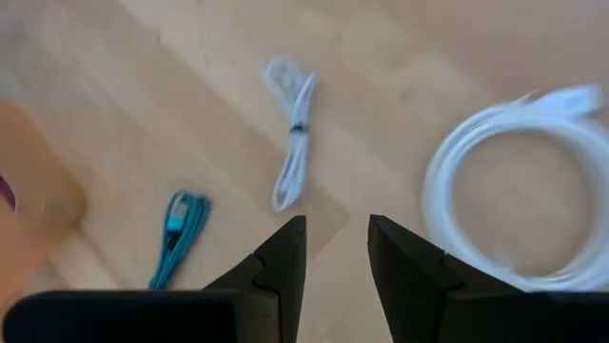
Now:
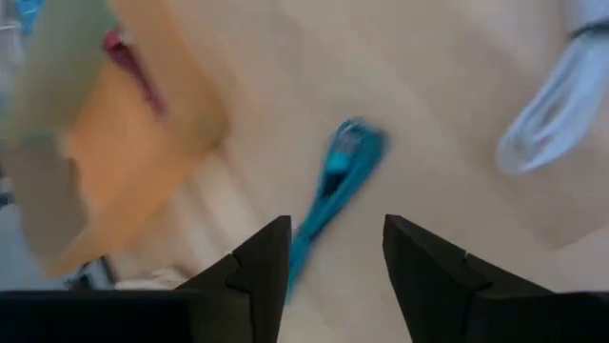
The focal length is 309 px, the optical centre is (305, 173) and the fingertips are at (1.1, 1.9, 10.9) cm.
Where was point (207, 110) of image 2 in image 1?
[66, 196]
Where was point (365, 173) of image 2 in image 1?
[196, 229]
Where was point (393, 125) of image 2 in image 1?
[211, 191]
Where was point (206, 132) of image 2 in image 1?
[63, 216]
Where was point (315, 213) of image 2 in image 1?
[161, 266]
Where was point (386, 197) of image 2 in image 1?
[214, 244]
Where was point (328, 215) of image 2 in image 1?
[173, 266]
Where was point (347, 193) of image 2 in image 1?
[185, 246]
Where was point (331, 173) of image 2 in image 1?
[170, 232]
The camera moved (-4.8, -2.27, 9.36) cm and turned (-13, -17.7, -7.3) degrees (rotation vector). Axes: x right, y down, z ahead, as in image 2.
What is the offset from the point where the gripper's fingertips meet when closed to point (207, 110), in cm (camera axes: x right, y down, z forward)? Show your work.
In image 1: (66, 196)
Lens distortion: small, but the shift is too small to rely on once the turn is undone
Estimated depth: about 24.0 cm
Right of the camera = (x - centre x) * depth / focal length = (207 - 305) * 24.0 / 309 = -7.6 cm
Down from the camera = (y - centre y) * depth / focal length = (110 - 173) * 24.0 / 309 = -4.9 cm
Offset = (right, down, depth) - fingertips = (-7.6, -4.9, 24.0) - (1.1, 1.9, 10.9) = (-8.7, -6.8, 13.1) cm
Is that point where the fingertips would close? no
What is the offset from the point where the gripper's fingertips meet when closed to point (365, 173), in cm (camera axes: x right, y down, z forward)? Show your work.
In image 1: (196, 229)
Lens distortion: small
Corrected for the turn = (196, 229) rotated by (13, 17.7, 7.3) degrees = (295, 149)
Shift in x = 295 - 365 = -70 px
Pixels from centre = 295 - 305 = -10 px
Depth = (focal length * move right - pixels from centre * move ahead) / shift = (309 * (-4.8) - (-10) * 9.36) / (-70) = (-1483.2 - (-93.6)) / (-70) = -1389.6 / (-70) = 19.9 cm
Right of the camera = (x - centre x) * depth / focal length = (365 - 305) * 19.9 / 309 = 3.9 cm
Down from the camera = (y - centre y) * depth / focal length = (173 - 173) * 19.9 / 309 = 0.0 cm
Offset = (right, down, depth) - fingertips = (3.9, 0.0, 19.9) - (1.1, 1.9, 10.9) = (2.8, -1.9, 9.0) cm
Is that point where the fingertips would close? no
